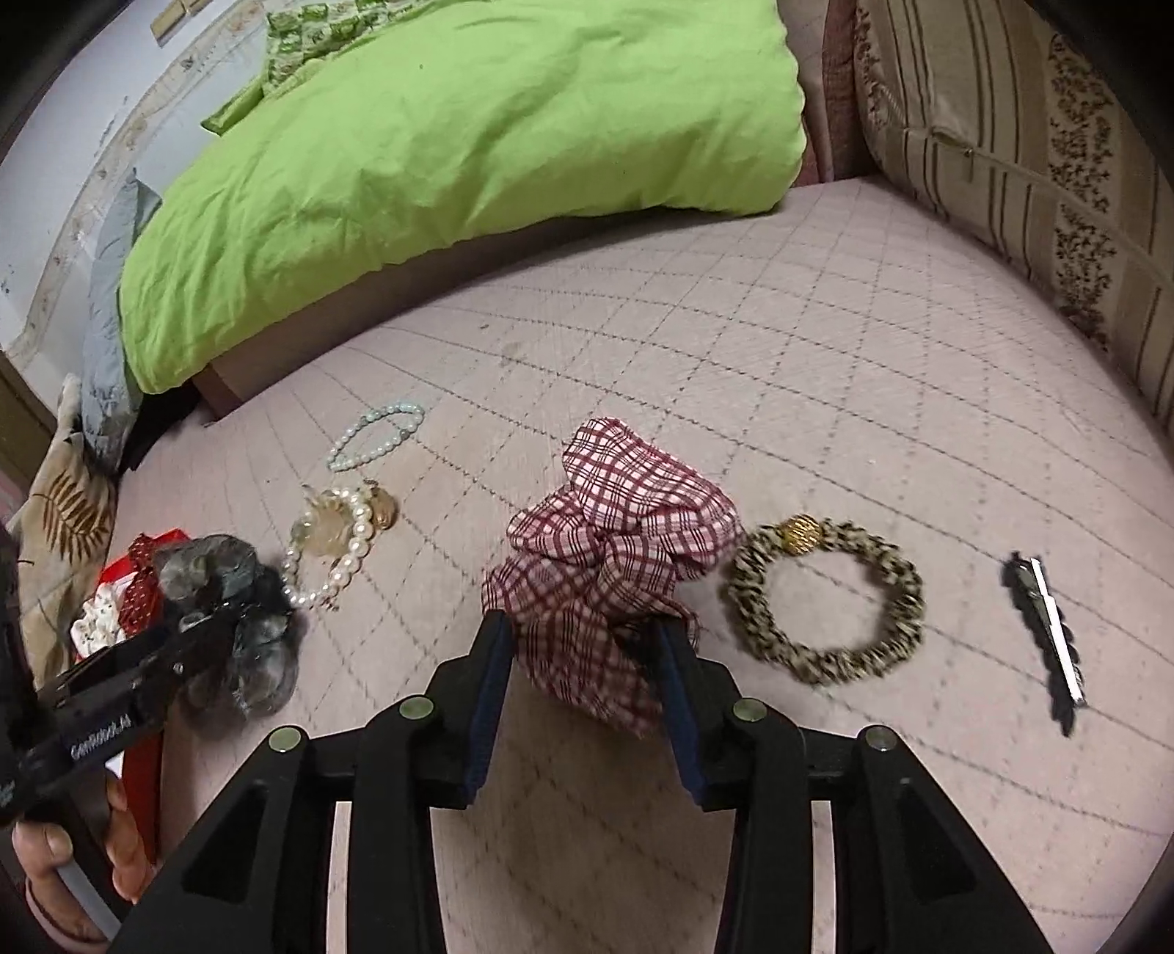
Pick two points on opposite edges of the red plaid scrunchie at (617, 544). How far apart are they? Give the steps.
Real size ≈ 8.5 cm
Edges: (553, 695), (658, 448)
Apparent size = √((658 − 553)² + (695 − 448)²) = 268 px
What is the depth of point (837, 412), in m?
0.158
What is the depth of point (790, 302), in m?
0.202
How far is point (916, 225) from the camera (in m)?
0.220
